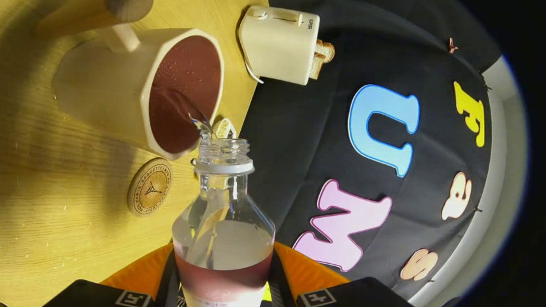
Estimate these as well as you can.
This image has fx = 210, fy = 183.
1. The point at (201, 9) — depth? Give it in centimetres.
25 cm
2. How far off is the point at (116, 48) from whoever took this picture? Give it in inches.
3 in
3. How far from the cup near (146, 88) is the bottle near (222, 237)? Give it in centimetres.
9 cm
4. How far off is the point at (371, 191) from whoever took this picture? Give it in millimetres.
648 mm
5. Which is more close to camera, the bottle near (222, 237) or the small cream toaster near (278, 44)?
The bottle
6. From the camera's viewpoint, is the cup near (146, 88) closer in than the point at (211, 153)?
Yes
